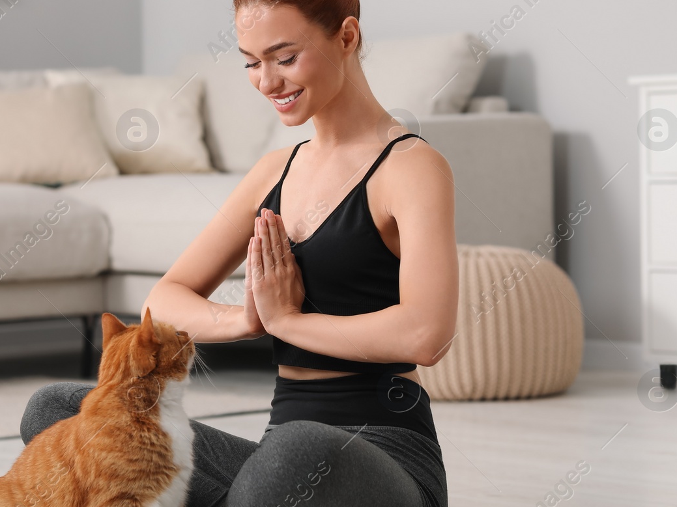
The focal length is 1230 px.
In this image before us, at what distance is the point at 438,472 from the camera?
5.30 ft

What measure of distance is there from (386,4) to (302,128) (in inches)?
39.0

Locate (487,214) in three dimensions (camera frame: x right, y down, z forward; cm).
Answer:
(45, -12, 377)

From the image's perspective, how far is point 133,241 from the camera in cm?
361

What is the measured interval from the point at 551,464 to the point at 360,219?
3.53 ft

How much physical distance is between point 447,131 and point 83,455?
236cm

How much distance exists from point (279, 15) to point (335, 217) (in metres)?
0.27

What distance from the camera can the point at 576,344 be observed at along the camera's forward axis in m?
3.41

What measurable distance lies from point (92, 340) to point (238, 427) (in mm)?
997

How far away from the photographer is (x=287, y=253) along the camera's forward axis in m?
1.55

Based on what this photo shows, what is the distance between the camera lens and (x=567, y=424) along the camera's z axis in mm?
2938

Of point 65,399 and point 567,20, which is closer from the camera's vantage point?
point 65,399

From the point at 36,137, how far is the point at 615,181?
1.91 metres

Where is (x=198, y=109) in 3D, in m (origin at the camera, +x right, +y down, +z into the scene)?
(-0.51, -0.52, 4.43)

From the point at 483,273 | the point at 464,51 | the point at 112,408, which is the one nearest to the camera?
the point at 112,408

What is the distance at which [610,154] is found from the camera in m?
3.89

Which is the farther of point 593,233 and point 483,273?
point 593,233

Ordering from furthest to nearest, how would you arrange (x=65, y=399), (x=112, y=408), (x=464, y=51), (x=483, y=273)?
(x=464, y=51) → (x=483, y=273) → (x=65, y=399) → (x=112, y=408)

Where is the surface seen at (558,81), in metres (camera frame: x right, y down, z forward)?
(0.71, -0.56, 4.01)

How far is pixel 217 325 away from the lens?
5.39 feet

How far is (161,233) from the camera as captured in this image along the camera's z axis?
3.53 meters

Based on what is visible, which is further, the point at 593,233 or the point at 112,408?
the point at 593,233

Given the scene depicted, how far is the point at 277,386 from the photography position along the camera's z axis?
1.69 m
